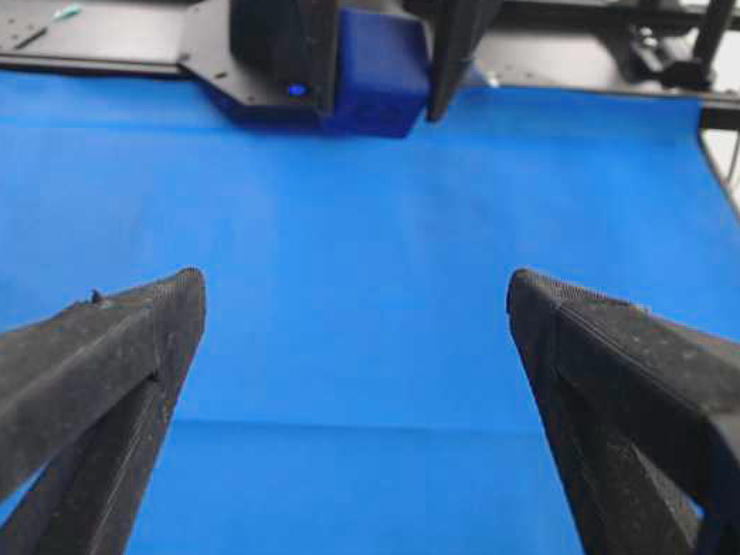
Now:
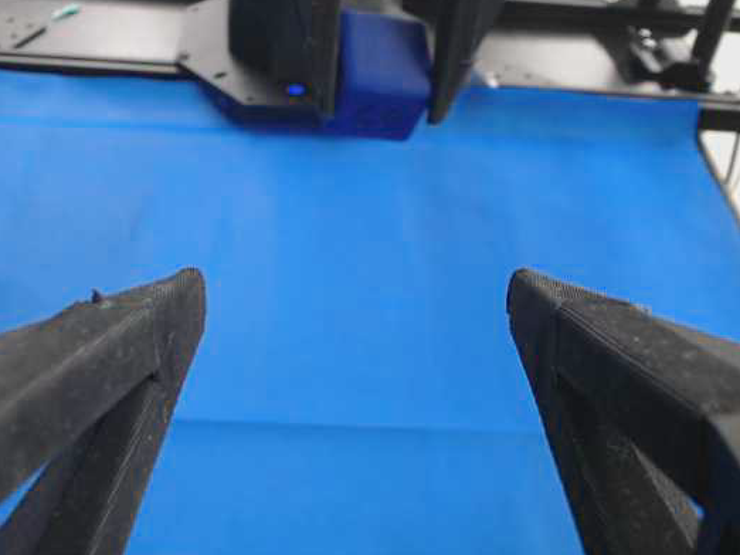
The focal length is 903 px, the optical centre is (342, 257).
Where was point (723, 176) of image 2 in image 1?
[725, 175]
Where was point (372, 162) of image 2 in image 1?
[372, 162]
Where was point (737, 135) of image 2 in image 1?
[739, 134]
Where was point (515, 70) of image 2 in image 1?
[515, 69]
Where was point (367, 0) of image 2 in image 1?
[368, 0]
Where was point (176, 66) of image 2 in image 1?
[177, 66]
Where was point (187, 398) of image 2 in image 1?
[187, 397]
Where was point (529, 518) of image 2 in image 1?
[529, 518]
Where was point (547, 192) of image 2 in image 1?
[548, 191]
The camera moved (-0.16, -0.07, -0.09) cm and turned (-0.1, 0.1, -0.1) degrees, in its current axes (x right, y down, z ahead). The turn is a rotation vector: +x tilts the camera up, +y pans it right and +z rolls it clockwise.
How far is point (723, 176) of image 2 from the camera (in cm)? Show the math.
Match in image 1: (725, 175)
Lens distortion: small
Corrected for the turn = (725, 175) rotated by (0.1, -0.1, 0.1) degrees = (723, 174)
Shift in y = 174 - 176 = -2 px, too small to triangulate
Depth by eye: about 68.8 cm
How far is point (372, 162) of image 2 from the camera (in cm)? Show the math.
Match in image 1: (372, 162)
Lens distortion: small
Corrected for the turn = (372, 162) rotated by (0.1, -0.1, 0.1) degrees = (371, 160)
Shift in y = 160 - 162 = -2 px, too small to triangulate
Depth by eye: about 66.2 cm
